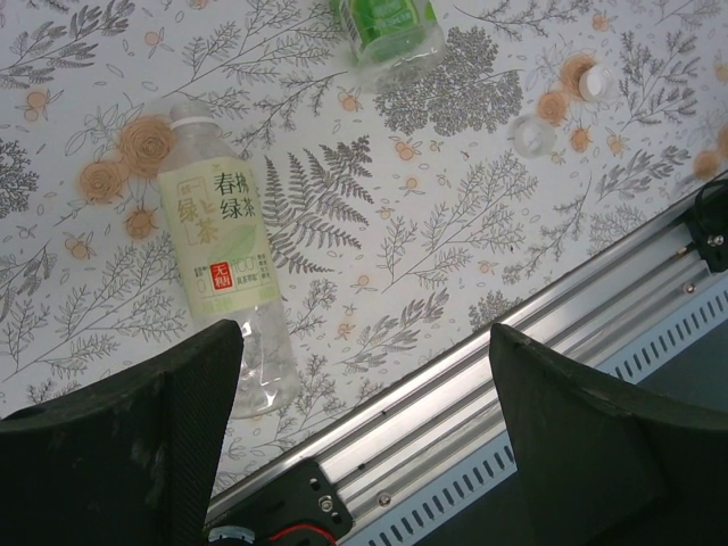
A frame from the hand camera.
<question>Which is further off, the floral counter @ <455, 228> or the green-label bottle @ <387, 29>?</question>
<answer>floral counter</answer>
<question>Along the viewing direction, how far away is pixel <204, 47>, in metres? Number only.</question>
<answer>0.327</answer>
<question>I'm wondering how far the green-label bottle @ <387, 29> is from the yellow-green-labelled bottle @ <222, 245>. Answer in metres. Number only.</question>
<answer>0.182</answer>
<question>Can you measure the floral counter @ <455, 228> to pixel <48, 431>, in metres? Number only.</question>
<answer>0.344</answer>
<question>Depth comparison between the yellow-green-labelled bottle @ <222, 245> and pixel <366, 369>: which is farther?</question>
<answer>pixel <366, 369></answer>
